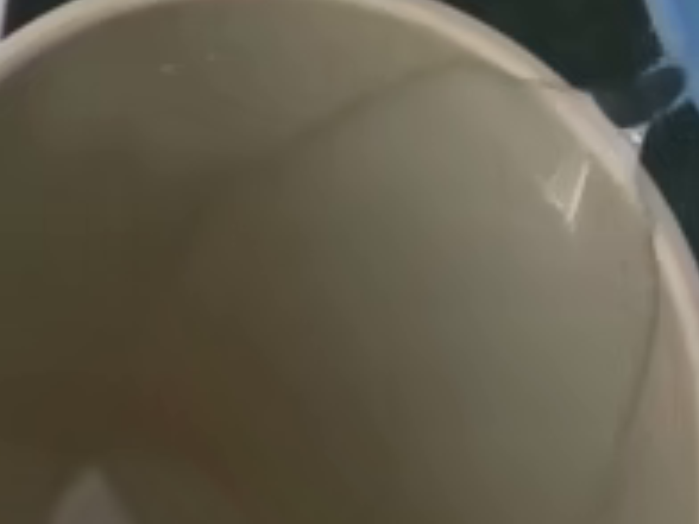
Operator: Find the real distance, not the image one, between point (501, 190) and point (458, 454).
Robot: 30 millimeters
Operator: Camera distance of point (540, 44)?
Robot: 286 millimeters
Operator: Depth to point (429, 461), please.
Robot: 122 millimeters
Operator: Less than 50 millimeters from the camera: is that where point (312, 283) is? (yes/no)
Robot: no
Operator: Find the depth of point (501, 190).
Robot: 103 millimeters
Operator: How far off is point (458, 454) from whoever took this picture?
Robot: 119 millimeters
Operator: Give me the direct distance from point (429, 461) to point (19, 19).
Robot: 399 millimeters
